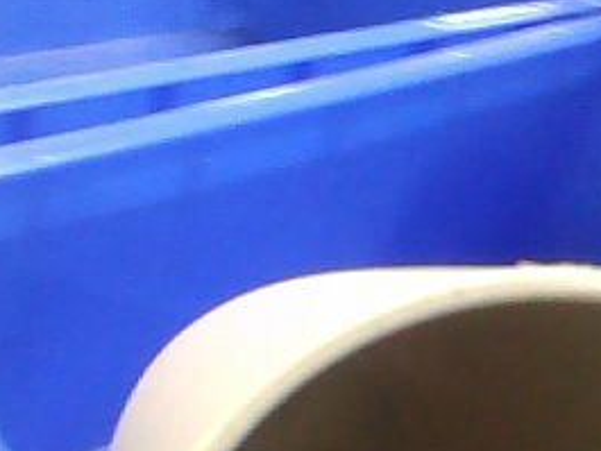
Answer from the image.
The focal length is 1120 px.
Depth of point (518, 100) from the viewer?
52.2 centimeters
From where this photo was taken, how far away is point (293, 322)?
10.9 centimeters
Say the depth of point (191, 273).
44.0 centimeters
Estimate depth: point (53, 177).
36.9 centimeters
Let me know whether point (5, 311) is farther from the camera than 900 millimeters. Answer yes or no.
no
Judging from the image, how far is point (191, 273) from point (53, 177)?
8.8 centimeters
